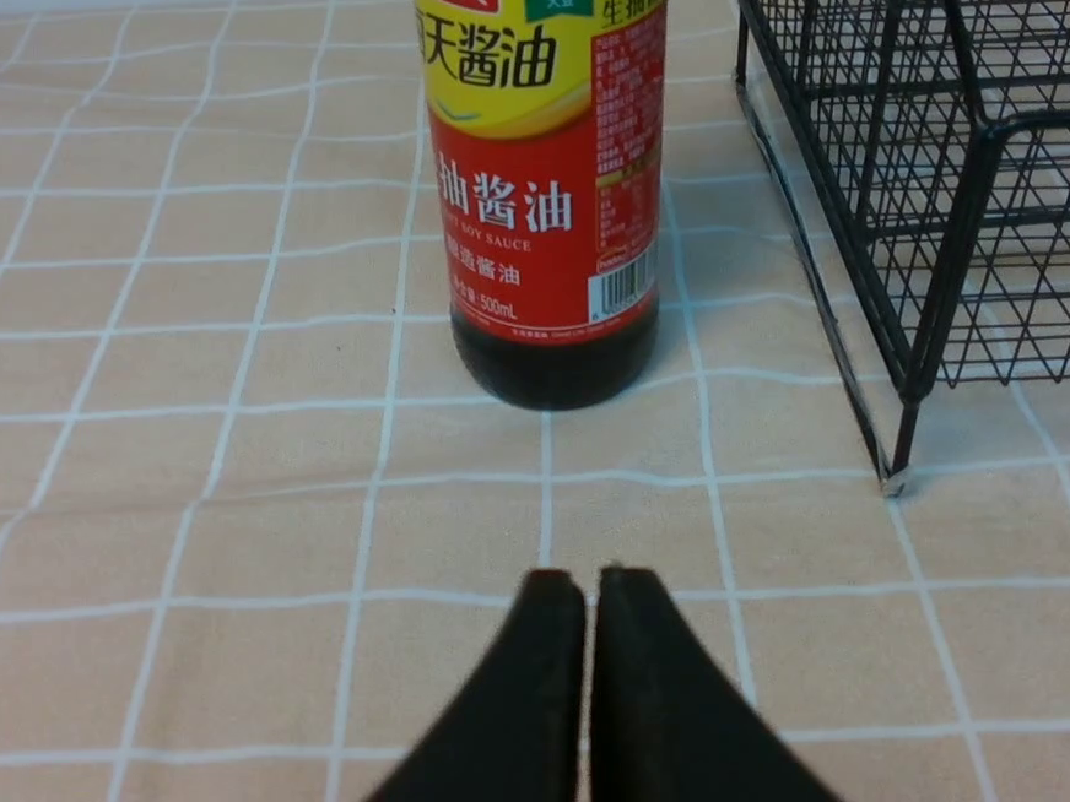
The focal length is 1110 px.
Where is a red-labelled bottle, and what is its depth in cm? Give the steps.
Location: (542, 163)
Edges: (436, 164), (660, 164)
Size in the image = 660 - 436 = 224 px
Actual size: about 5.9 cm
Depth = focal length * actual size / size in the image = 1110 * 5.9 / 224 = 29.2 cm
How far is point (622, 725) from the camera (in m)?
0.087
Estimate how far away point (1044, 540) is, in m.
0.296
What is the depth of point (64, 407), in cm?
34.1
